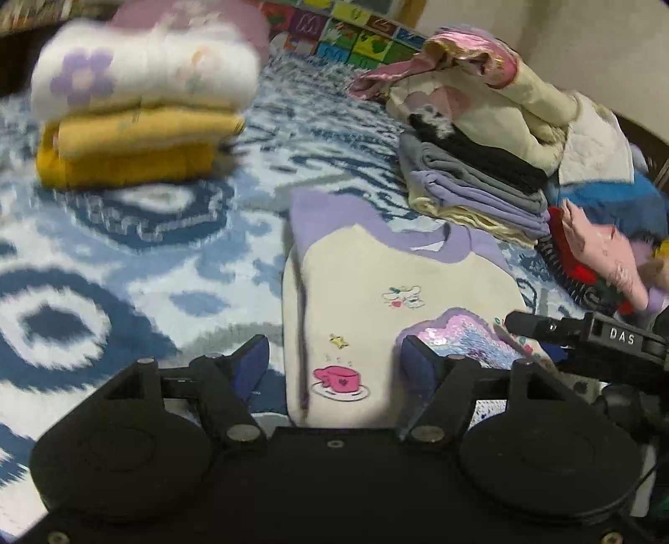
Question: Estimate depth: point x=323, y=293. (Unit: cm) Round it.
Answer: about 18 centimeters

